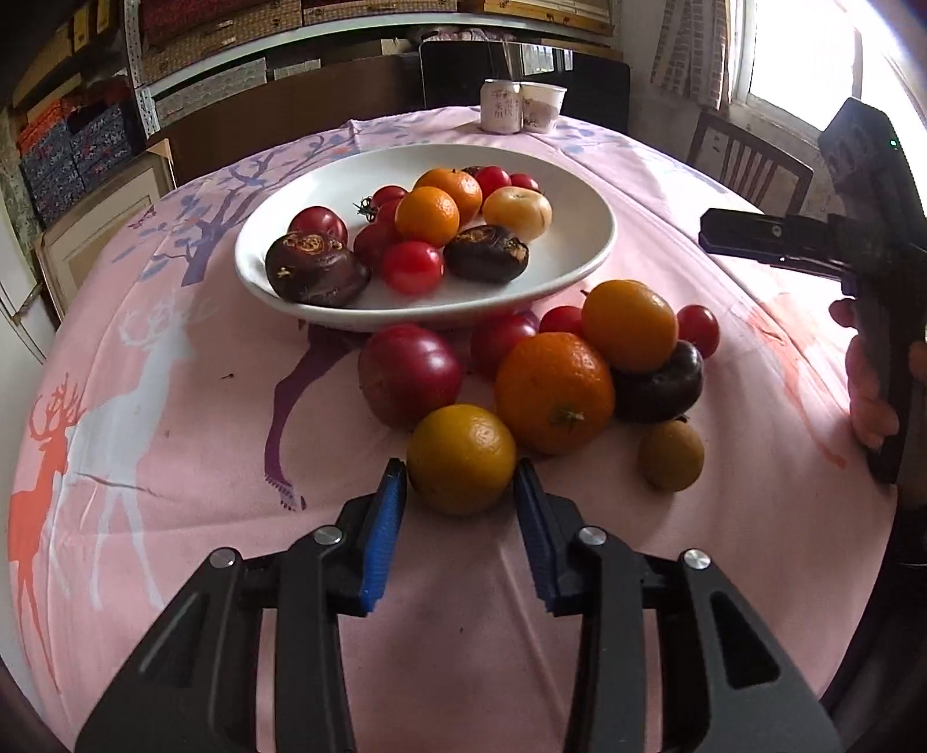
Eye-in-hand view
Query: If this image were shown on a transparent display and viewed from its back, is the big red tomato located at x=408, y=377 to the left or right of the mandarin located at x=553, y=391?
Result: Right
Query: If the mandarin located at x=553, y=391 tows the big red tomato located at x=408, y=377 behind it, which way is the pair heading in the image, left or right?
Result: Right
